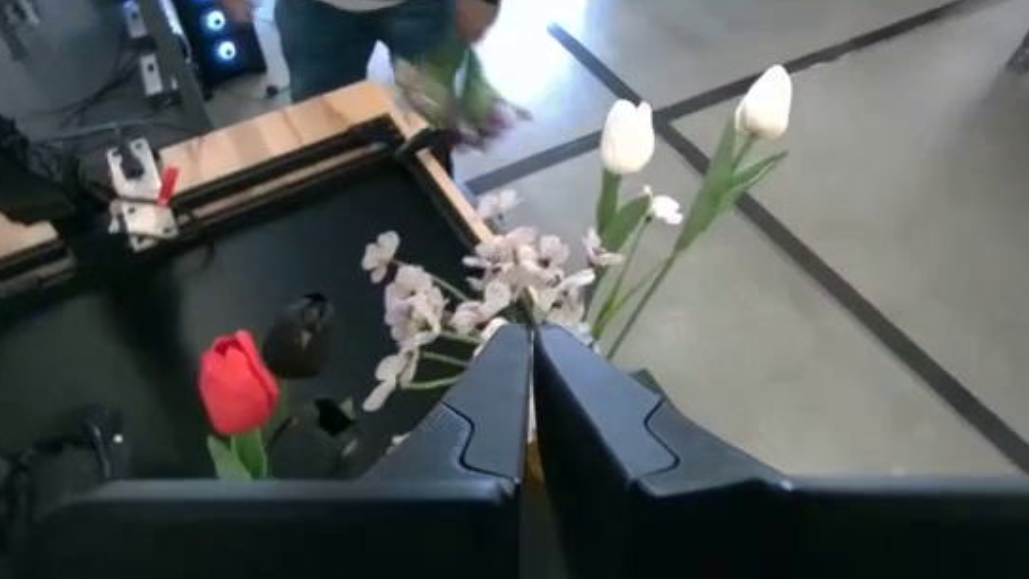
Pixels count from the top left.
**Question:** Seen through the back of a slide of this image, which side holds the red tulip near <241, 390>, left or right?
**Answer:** right

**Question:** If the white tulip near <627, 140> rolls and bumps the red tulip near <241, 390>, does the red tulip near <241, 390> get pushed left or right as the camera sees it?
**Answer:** left

